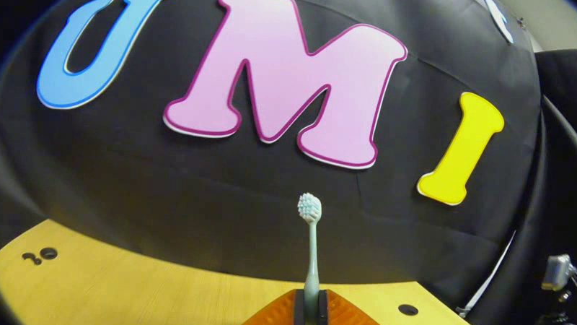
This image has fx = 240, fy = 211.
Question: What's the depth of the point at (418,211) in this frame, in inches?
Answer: Approximately 17.3 inches

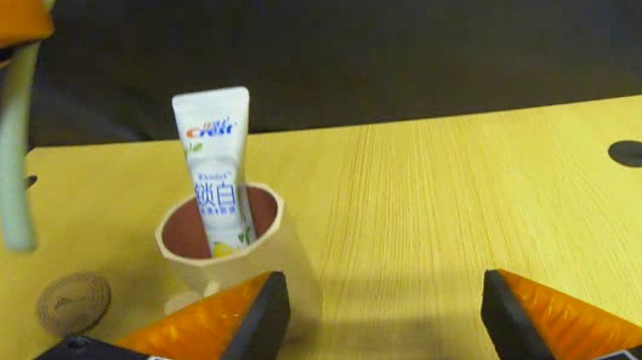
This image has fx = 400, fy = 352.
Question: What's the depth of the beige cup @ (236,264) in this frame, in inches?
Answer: Approximately 7.4 inches

